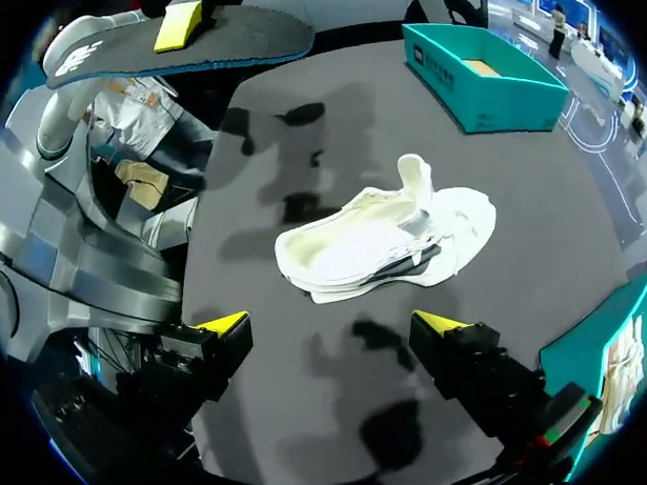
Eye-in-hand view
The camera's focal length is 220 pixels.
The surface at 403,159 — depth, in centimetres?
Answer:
16.5 centimetres
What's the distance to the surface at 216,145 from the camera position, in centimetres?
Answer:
55.1 centimetres
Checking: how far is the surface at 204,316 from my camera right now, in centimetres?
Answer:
35.2 centimetres
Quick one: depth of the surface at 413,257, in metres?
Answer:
0.224 metres
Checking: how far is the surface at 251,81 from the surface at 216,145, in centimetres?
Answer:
39.4 centimetres
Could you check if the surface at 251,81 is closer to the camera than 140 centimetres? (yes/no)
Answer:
yes
